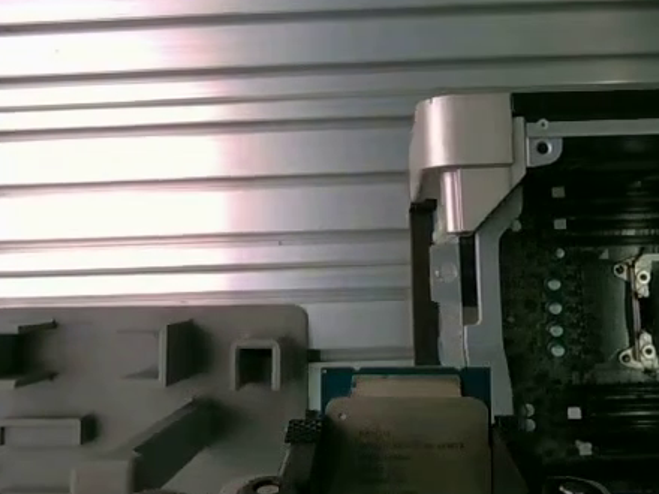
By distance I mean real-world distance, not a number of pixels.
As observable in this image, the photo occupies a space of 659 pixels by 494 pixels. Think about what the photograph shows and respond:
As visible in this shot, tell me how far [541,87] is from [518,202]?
19.3 centimetres

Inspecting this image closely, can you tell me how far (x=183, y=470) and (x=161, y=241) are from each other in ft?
0.502

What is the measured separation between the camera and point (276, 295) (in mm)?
412

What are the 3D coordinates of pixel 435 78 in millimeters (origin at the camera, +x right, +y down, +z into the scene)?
(74, -119, 409)

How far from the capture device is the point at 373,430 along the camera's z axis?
155 mm

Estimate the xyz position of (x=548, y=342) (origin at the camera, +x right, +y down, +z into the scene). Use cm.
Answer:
(13.9, 6.0, 37.1)

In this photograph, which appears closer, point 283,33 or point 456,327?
point 456,327

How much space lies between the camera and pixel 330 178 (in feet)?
1.360

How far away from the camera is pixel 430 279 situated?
14.71 inches

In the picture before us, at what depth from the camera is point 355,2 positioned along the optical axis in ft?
1.368

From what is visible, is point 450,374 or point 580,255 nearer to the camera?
point 450,374

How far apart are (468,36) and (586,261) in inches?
6.92

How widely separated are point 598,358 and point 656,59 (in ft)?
0.700

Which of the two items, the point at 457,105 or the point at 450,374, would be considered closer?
the point at 450,374

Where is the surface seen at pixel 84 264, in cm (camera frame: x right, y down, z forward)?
(-17.0, 1.2, 42.6)

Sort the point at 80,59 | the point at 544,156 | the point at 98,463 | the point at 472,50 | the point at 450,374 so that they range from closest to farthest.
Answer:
1. the point at 450,374
2. the point at 544,156
3. the point at 98,463
4. the point at 472,50
5. the point at 80,59

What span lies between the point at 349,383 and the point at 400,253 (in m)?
0.252

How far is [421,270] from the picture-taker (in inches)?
15.03

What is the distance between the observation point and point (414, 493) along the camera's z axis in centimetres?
15.4

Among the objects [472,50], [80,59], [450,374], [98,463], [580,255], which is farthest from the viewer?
[80,59]

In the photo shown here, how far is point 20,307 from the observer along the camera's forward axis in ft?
1.404

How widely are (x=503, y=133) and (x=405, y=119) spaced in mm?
183

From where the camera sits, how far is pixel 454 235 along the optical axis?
0.815ft
